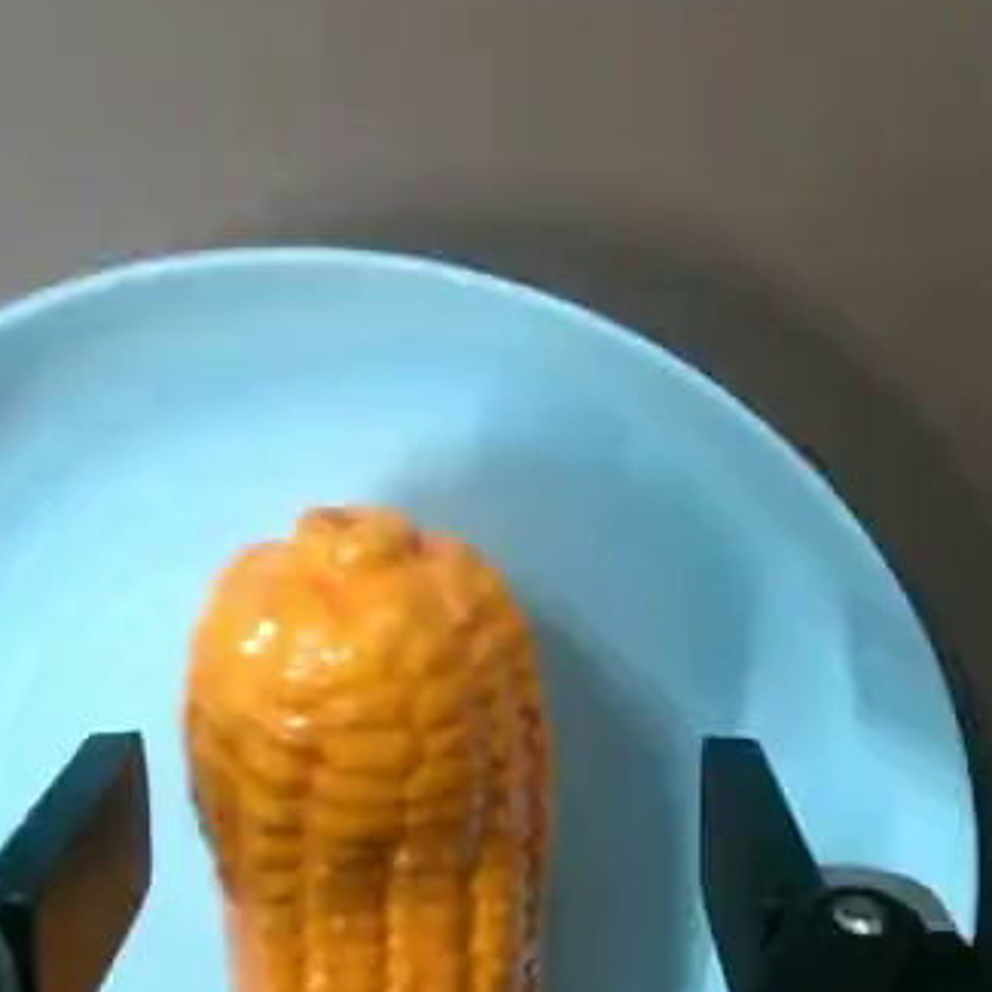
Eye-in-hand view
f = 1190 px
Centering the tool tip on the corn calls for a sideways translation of 0.6 cm left.
